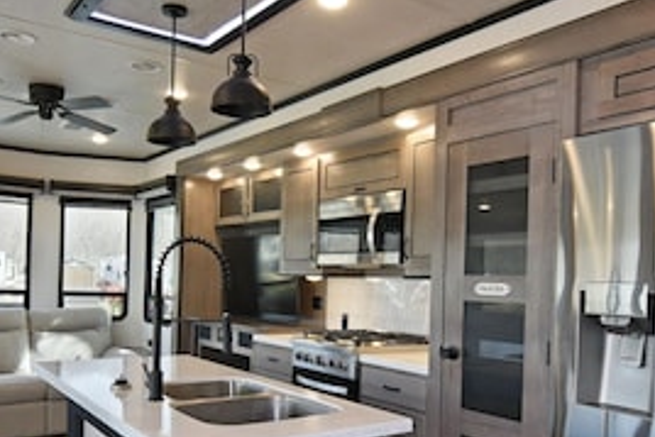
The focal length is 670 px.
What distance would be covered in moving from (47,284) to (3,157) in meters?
1.28

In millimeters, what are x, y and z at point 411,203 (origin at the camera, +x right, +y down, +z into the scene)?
(458, -59, 3731)

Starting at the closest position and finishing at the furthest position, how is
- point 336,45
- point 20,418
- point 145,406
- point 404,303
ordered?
point 145,406
point 336,45
point 404,303
point 20,418

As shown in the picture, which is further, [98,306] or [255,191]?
[98,306]

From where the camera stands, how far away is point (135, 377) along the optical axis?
2683mm

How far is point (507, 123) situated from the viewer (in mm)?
2922

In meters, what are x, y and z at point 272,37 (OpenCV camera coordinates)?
(-0.29, -0.89, 3.52)

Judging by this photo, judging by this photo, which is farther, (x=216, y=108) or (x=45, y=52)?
(x=45, y=52)

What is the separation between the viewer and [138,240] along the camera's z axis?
712 cm

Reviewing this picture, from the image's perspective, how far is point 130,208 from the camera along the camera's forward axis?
7.13 metres

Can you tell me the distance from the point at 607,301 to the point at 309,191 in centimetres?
259

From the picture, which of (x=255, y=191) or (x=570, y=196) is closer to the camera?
(x=570, y=196)

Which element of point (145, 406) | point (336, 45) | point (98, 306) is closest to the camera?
point (145, 406)

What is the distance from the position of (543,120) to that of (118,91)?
294cm

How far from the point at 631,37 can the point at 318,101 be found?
2241 millimetres

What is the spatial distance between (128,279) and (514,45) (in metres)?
5.29

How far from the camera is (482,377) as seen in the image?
9.50 feet

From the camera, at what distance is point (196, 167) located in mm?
5713

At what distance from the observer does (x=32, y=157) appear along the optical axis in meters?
6.53

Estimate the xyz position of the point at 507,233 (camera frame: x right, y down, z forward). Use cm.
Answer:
(76, 8, 290)

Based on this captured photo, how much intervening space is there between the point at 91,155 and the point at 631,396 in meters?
5.83

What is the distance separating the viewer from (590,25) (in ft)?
8.53

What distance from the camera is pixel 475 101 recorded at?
3.08m
